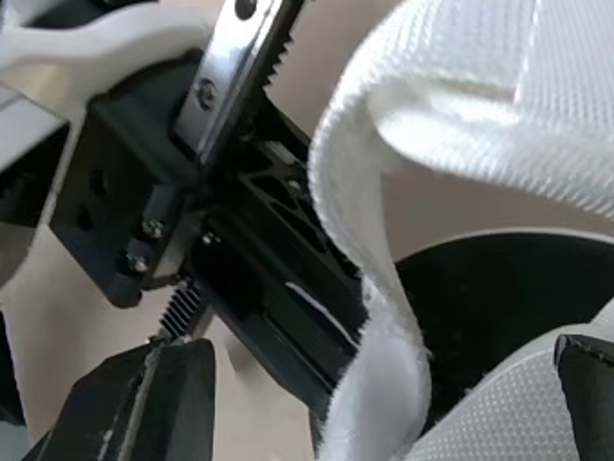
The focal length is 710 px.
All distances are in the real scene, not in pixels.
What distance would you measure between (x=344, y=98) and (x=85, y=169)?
3.26 inches

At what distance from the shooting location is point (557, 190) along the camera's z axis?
0.068 metres

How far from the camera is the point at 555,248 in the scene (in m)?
0.141

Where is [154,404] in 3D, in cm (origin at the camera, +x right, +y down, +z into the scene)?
(-1.6, 1.9, 7.4)

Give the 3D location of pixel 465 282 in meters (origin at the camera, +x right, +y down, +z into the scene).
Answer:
(0.034, 0.012, 0.152)

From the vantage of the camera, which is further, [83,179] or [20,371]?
[20,371]

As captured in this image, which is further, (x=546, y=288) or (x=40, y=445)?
(x=546, y=288)

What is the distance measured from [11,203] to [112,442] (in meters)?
0.074

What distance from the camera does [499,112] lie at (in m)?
0.068

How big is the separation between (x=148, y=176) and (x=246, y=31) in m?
0.034

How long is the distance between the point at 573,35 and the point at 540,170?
0.015 meters

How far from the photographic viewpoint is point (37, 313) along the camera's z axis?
30.3 cm

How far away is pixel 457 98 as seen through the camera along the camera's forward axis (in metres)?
0.071

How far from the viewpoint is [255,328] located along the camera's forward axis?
15.4 centimetres

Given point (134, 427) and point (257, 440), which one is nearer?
point (134, 427)

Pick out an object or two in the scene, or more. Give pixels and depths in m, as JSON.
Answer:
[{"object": "raised white strap", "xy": [551, 51], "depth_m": 0.070}]

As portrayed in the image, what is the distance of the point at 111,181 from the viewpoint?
148 mm

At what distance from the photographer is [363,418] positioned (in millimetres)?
101
